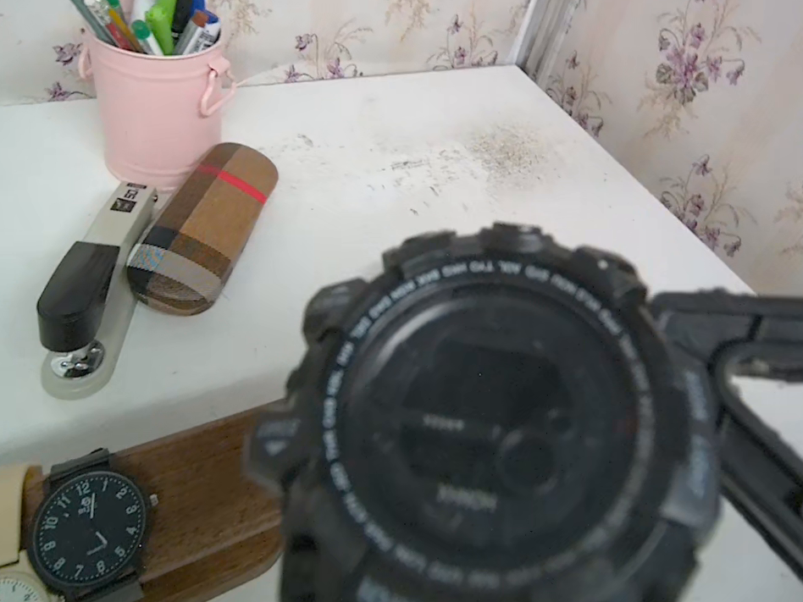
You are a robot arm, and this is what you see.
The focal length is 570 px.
If the photo is trimmed a little at a time from the top, which of the black dial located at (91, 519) or the stapler gets cut off first?
Options: the black dial | the stapler
the stapler
For someone standing in front of the camera and facing it, is the stapler to their left or right?
Options: left | right
right
Is it false that the black dial sits left of the photo's centre?
Options: yes | no
no
